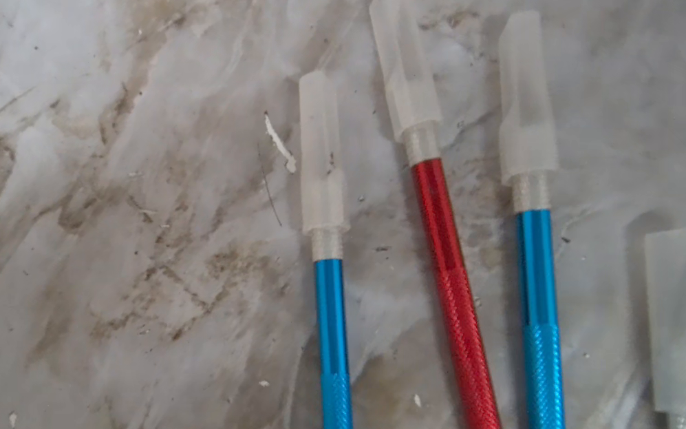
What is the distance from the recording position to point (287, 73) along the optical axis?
0.147 meters

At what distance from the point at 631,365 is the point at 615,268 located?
2.3cm

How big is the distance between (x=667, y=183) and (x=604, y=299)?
0.033 m

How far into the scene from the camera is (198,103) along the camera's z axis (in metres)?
0.143

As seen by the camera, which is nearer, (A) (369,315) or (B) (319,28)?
(A) (369,315)

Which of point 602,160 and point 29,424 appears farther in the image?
point 602,160

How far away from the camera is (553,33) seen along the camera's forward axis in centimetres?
15.7

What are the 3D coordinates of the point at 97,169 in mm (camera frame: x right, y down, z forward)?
(-76, -14, 134)

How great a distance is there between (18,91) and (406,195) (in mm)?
126

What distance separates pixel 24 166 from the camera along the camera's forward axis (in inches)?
5.19

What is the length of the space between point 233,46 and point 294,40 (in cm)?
1.8

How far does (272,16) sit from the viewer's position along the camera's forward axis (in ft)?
0.498

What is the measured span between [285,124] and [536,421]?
3.86 inches

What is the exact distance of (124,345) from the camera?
12.1 centimetres

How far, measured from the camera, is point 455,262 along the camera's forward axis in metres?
0.129

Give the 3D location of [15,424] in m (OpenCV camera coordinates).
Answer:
(-0.095, 0.057, 0.111)

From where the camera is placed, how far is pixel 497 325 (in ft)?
0.435

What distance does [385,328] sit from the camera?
0.426 feet

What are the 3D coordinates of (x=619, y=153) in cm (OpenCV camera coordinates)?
(6.8, -1.3, 14.8)

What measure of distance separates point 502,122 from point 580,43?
3.1 centimetres
